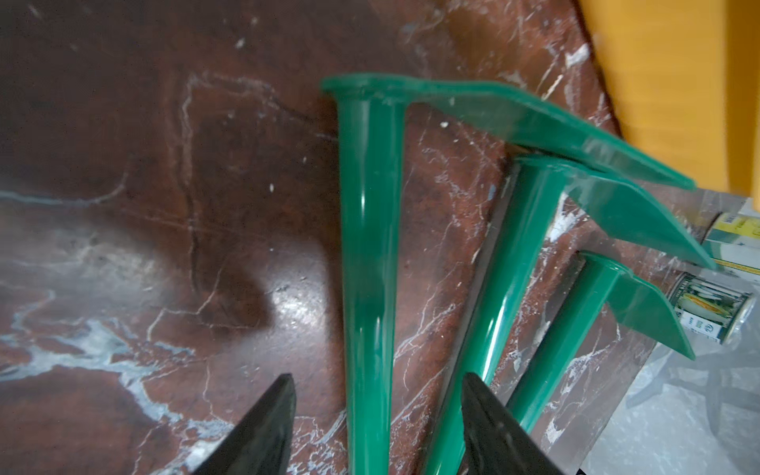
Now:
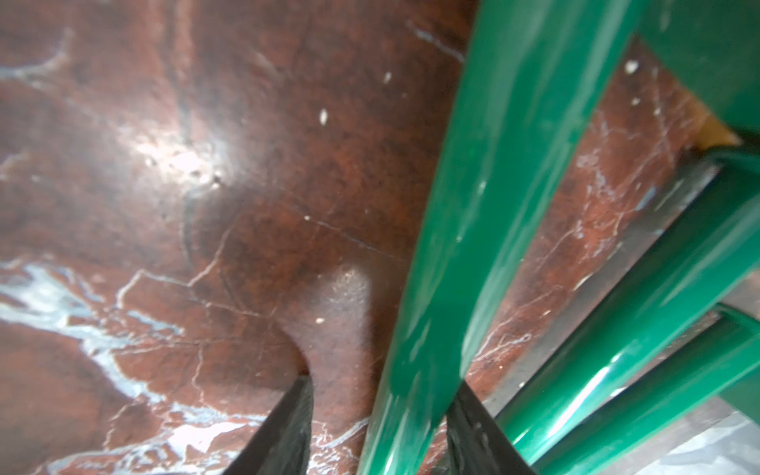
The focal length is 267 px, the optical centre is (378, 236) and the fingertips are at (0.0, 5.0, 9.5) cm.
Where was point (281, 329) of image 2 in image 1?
[266, 335]
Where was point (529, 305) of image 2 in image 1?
[443, 281]
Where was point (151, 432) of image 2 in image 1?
[171, 453]
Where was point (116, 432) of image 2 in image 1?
[143, 459]
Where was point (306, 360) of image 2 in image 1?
[288, 359]
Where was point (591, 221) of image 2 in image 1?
[462, 214]
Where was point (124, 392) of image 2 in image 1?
[150, 417]
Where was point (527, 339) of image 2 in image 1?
[453, 308]
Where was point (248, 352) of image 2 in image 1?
[243, 360]
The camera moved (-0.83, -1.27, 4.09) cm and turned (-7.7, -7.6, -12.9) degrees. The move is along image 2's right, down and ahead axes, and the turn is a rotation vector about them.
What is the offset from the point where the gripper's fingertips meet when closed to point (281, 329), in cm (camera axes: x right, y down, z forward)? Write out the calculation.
In image 1: (266, 335)
Lens distortion: small
Without the rotation = (266, 335) rotated by (7.7, 7.6, 12.9) degrees = (295, 271)
Disparity in y = 271 - 329 = -58 px
Pixels from centre = 271 - 236 = 35 px
Depth = (focal length × move down - pixels from centre × move ahead) / disparity = (267 × (-1.27) - 35 × 4.09) / (-58) = (-339.09 - 143.15) / (-58) = -482.24 / (-58) = 8.3 cm
Right of the camera ≈ -3.0 cm
Down from the camera ≈ 2.7 cm
From the fingertips = (right, down, depth) - fingertips = (-3.0, 2.7, 8.3) - (0.0, 5.0, 9.5) = (-3.0, -2.3, -1.2) cm
Is that point where the fingertips would close? no
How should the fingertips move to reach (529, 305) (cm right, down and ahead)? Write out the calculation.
In image 1: (443, 281)
Lens distortion: small
Without the rotation = (443, 281) rotated by (7.7, 7.6, 12.9) degrees = (472, 264)
Disparity in x = 472 - 529 = -57 px
Pixels from centre = 472 - 378 = 94 px
Depth = (focal length × move right - pixels from centre × move ahead) / disparity = (267 × (-0.83) - 94 × 4.09) / (-57) = (-221.61 - 384.46) / (-57) = -606.07 / (-57) = 10.6 cm
Right of the camera = (x - centre x) × depth / focal length = (529 - 378) × 10.6 / 267 = 6.0 cm
Down from the camera = (y - centre y) × depth / focal length = (305 - 236) × 10.6 / 267 = 2.7 cm
From the fingertips = (right, down, depth) - fingertips = (6.0, 2.7, 10.6) - (0.0, 5.0, 9.5) = (6.0, -2.3, 1.1) cm
Is that point where the fingertips would close? no
